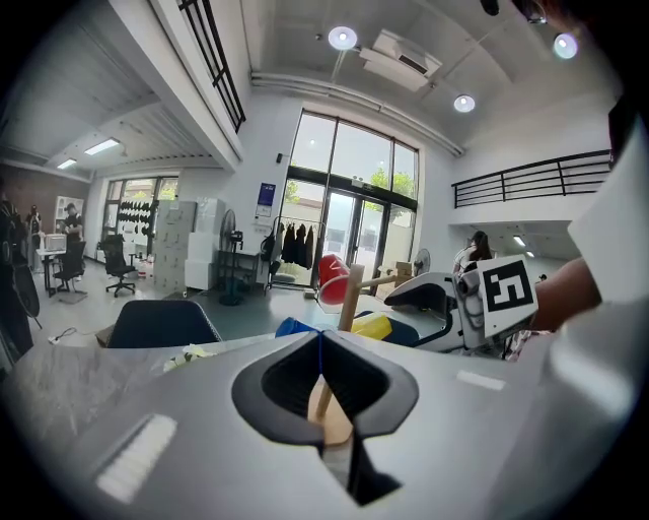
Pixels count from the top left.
- true distance the spot at pixel (431,204) to the spot at pixel (359,164) (cm): 226
- tree (x, y): (350,296)
